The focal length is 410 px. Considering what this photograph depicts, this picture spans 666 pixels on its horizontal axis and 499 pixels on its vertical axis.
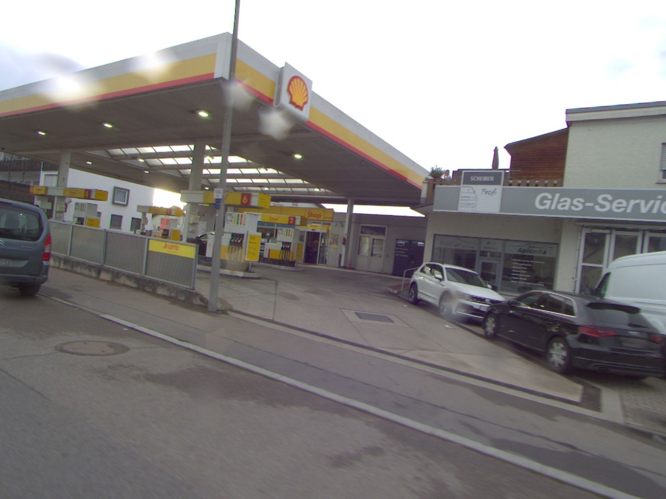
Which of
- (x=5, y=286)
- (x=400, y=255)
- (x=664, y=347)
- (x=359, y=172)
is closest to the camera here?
(x=664, y=347)

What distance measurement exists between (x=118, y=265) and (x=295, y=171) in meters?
10.7

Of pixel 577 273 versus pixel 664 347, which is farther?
pixel 577 273

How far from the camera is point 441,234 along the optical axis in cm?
1725

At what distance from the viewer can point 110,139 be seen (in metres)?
19.0

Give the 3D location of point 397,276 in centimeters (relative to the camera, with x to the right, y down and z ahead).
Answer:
(380, 154, 2371)

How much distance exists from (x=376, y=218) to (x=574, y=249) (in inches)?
537

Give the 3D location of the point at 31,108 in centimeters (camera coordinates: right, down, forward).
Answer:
(-1059, -478, 1533)

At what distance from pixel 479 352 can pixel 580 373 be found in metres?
1.86

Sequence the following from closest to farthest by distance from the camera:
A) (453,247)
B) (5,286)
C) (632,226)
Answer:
(5,286)
(632,226)
(453,247)

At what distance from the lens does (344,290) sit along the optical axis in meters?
16.1

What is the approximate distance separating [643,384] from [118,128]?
1833cm

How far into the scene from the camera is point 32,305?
25.5 ft

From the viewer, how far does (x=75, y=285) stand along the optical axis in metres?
10.4

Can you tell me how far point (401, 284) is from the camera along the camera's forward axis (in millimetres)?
20544

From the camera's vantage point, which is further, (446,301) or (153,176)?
(153,176)

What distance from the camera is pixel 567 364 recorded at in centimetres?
688

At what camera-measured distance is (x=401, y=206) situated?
26.7 metres

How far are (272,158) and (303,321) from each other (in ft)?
36.1

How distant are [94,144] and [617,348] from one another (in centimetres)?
2229

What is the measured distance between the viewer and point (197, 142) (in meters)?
16.7

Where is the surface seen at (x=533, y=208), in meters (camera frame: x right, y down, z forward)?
(6.74, -1.32, 13.46)

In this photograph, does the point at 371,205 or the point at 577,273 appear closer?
the point at 577,273
